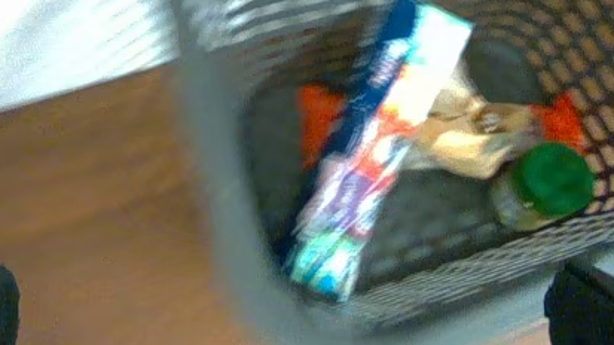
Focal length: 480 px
(1) Longest side of the green seasoning jar — how long (cm)? Format: JSON
Solution: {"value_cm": 9.4}
(2) Give me the range from the camera to the green seasoning jar. In cm, please. Format: JSON
Solution: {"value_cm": 43.3}
(3) Judging by the image, how wide do you think the green seasoning jar is (cm)? Format: JSON
Solution: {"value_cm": 6.3}
